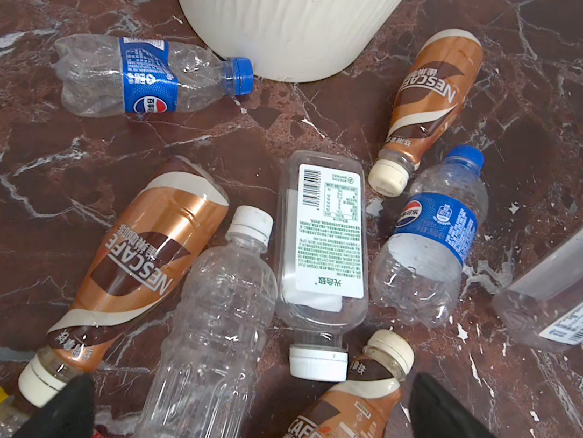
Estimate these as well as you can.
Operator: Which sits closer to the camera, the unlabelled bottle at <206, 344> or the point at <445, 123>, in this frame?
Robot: unlabelled bottle at <206, 344>
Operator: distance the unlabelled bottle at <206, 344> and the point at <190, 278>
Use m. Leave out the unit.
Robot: 0.043
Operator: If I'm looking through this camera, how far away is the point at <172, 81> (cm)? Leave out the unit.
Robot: 26.8
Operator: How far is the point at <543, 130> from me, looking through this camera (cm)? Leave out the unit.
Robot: 44.7
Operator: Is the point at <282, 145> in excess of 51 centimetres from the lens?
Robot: nope
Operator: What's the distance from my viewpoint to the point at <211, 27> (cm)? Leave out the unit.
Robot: 31.2
